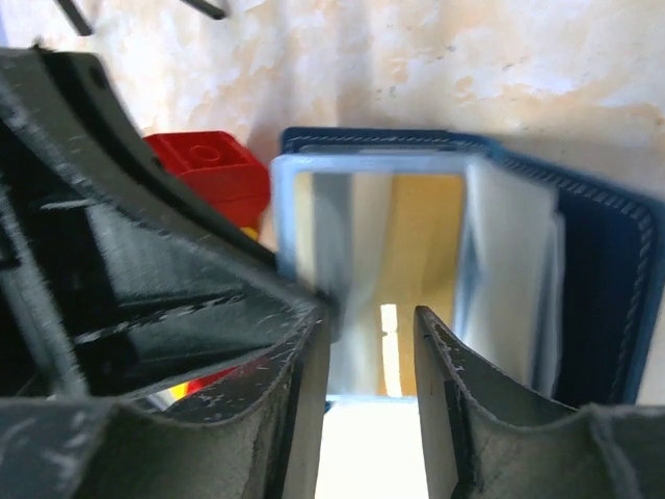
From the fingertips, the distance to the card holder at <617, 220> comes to 8 centimetres.
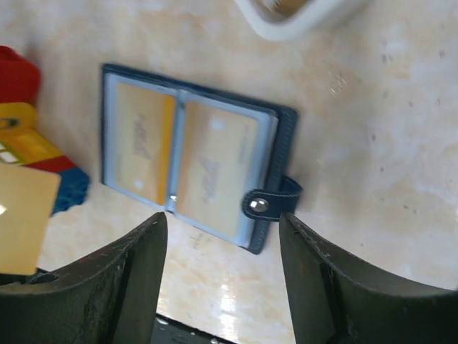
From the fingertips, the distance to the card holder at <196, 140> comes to 8 centimetres.
